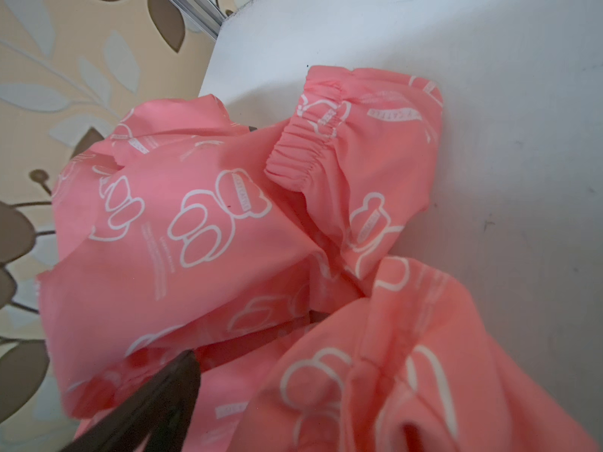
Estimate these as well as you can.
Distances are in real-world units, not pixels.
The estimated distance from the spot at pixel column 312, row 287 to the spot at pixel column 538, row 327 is 0.104m.
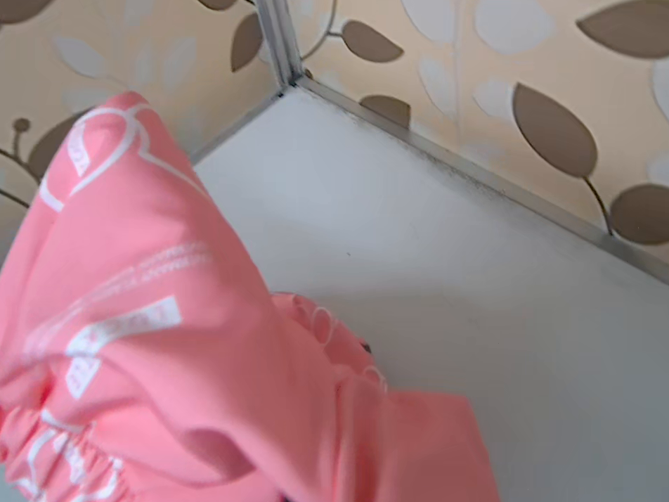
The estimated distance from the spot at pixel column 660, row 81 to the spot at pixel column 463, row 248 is 0.228m.
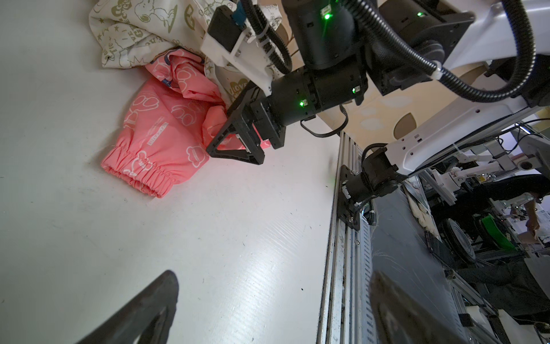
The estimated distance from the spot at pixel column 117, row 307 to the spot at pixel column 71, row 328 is 0.031m.
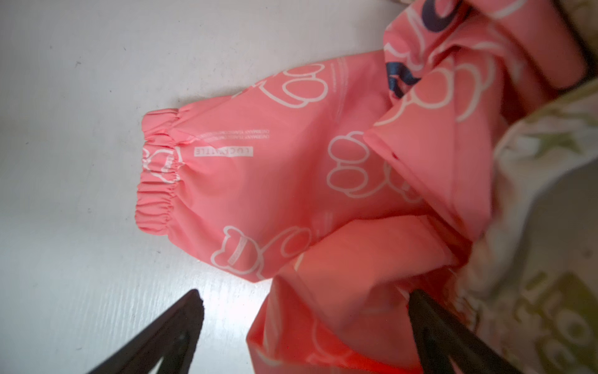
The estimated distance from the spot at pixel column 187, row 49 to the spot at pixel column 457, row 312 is 0.233m.
